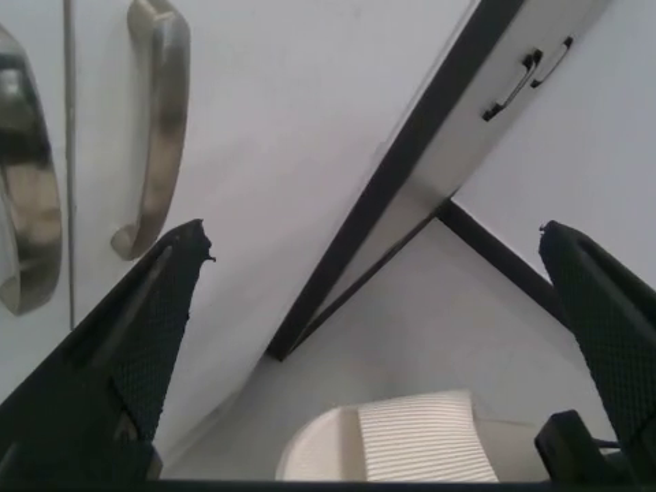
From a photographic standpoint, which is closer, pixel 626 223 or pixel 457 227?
pixel 626 223

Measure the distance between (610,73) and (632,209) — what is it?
0.306m

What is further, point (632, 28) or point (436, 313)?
point (436, 313)

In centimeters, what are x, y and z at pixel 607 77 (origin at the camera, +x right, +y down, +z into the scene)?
(57.4, -34.8, 89.7)

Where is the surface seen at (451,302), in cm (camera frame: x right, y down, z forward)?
(31.2, 14.4, 112.2)

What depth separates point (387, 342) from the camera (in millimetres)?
967

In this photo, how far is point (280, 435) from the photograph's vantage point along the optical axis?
0.757 m

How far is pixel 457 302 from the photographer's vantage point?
1129 millimetres

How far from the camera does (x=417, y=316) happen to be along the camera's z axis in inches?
41.11

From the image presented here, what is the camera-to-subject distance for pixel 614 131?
0.935 meters

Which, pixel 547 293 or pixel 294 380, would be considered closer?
pixel 294 380

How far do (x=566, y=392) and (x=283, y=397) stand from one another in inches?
29.88

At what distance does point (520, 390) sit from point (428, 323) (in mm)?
276

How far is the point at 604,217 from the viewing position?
3.346ft

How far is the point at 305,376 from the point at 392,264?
390 mm

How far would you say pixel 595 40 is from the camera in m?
0.880

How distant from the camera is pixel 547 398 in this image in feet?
3.513

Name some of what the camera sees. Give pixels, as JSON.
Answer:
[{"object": "handles", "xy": [6, 163]}]
